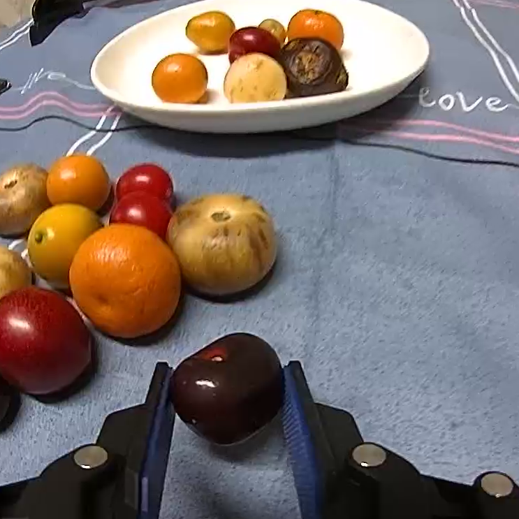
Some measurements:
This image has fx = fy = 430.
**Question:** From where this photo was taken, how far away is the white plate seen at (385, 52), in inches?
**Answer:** Roughly 11.6 inches from the viewpoint.

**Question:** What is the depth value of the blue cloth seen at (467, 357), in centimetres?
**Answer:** Roughly 14.3 centimetres.

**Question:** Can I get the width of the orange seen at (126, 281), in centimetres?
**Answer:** Roughly 4.3 centimetres.

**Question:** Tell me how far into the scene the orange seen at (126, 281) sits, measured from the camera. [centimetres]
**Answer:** It's roughly 14.8 centimetres from the lens.

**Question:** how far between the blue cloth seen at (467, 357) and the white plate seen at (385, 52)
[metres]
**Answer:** Somewhere around 0.256 metres.

